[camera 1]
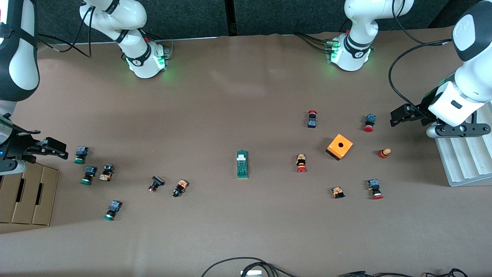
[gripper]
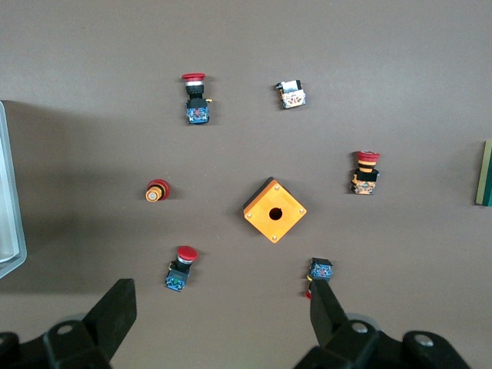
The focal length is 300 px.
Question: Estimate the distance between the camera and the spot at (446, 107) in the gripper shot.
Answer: 52.9 cm

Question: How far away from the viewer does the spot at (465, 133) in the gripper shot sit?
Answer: 54.1 cm

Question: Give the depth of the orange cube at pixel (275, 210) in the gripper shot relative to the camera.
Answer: 50.1 cm

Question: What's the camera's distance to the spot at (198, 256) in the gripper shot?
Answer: 56.4 cm

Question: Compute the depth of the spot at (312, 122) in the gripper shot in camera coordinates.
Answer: 52.1 cm

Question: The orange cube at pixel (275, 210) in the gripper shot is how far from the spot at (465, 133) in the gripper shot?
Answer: 38.0 cm

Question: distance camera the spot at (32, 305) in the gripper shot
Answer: 56.7 cm

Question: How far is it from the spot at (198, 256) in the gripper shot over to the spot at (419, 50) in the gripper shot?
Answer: 53.4 cm

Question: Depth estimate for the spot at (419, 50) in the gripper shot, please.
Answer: 50.4 cm

